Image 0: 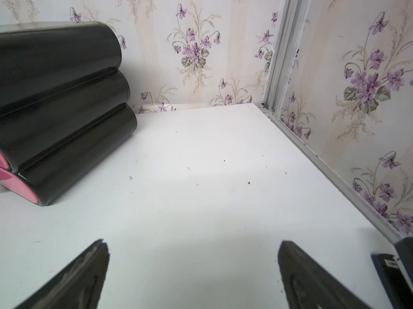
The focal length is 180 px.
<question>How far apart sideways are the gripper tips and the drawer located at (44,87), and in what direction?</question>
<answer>left 16.5 centimetres</answer>
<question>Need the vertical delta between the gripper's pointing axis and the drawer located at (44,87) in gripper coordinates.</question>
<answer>up 5.6 centimetres</answer>
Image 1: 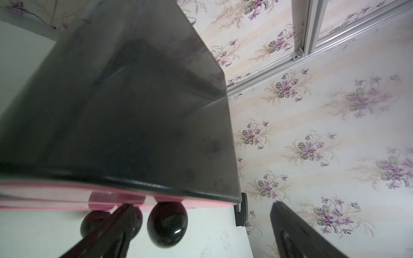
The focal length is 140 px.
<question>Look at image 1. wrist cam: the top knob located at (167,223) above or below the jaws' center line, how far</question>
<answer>down 1.4 centimetres</answer>
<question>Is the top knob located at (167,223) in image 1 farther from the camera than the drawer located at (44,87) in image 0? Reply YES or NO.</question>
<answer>NO</answer>
